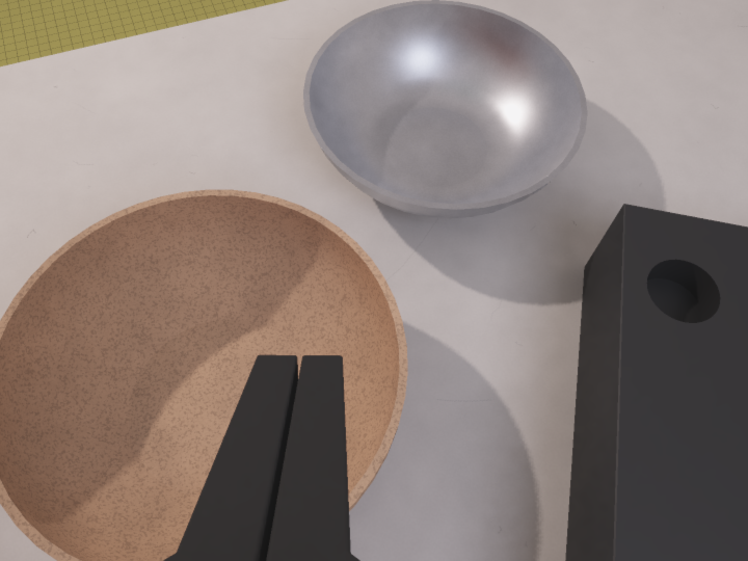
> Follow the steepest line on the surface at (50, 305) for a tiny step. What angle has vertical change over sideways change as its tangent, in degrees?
approximately 78 deg
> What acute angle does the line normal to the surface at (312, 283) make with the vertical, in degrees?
approximately 49 deg
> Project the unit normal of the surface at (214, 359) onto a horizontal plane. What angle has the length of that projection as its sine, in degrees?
approximately 0 deg
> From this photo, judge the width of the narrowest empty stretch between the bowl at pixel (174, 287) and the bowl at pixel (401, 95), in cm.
approximately 3.1 cm
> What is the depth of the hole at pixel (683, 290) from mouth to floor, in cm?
approximately 1.6 cm
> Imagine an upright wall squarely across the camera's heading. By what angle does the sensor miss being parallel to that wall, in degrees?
approximately 61 deg
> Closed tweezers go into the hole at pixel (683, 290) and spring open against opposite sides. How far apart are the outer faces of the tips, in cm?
approximately 2.9 cm
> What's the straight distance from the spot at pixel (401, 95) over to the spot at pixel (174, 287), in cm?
approximately 17.2 cm
